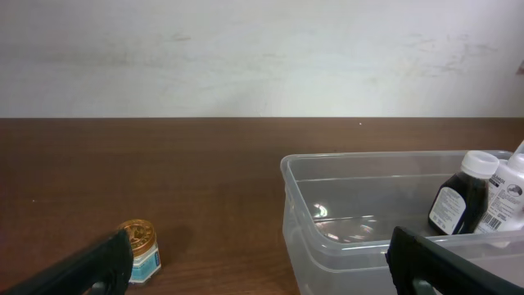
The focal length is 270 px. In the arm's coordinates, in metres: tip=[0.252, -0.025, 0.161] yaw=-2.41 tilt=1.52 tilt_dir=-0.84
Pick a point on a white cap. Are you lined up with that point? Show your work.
White cap: pixel (479, 166)
Where the gripper would land if it went straight down: below the image
Error right in the image ≈ 0.241 m
Error up in the image ≈ 0.174 m
Image right, in the arm's axes = (cos(yaw), sin(yaw)) = (cos(-2.41), sin(-2.41)) = (-0.744, -0.668)
Image up, in the arm's axes = (-sin(yaw), cos(yaw)) = (0.668, -0.744)
Move = error right × image right + error up × image up = 0.241 × (-0.744, -0.668) + 0.174 × (0.668, -0.744) = (-0.063, -0.290) m
Target = tip + move = (0.252, -0.025) + (-0.063, -0.290) = (0.189, -0.315) m
Distance to move = √((-0.063)² + (-0.290)²) = 0.297 m
Lined up (within 0.02 m)? 0.297 ≥ 0.02, so no
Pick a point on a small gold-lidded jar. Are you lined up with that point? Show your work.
Small gold-lidded jar: pixel (139, 228)
Where the gripper would land if it went straight down: below the image
Error right in the image ≈ -0.107 m
Error up in the image ≈ 0.113 m
Image right, in the arm's axes = (cos(yaw), sin(yaw)) = (cos(-2.41), sin(-2.41)) = (-0.744, -0.668)
Image up, in the arm's axes = (-sin(yaw), cos(yaw)) = (0.668, -0.744)
Move = error right × image right + error up × image up = -0.107 × (-0.744, -0.668) + 0.113 × (0.668, -0.744) = (0.155, -0.013) m
Target = tip + move = (0.252, -0.025) + (0.155, -0.013) = (0.407, -0.038) m
Distance to move = √(0.155² + (-0.013)²) = 0.156 m
Lined up (within 0.02 m)? 0.156 ≥ 0.02, so no
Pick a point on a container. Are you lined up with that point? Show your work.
Container: pixel (359, 193)
Where the gripper would land if it went straight down: below the image
Error right in the image ≈ 0.130 m
Error up in the image ≈ 0.196 m
Image right, in the arm's axes = (cos(yaw), sin(yaw)) = (cos(-2.41), sin(-2.41)) = (-0.744, -0.668)
Image up, in the arm's axes = (-sin(yaw), cos(yaw)) = (0.668, -0.744)
Move = error right × image right + error up × image up = 0.130 × (-0.744, -0.668) + 0.196 × (0.668, -0.744) = (0.034, -0.233) m
Target = tip + move = (0.252, -0.025) + (0.034, -0.233) = (0.286, -0.258) m
Distance to move = √(0.034² + (-0.233)²) = 0.235 m
Lined up (within 0.02 m)? 0.235 ≥ 0.02, so no
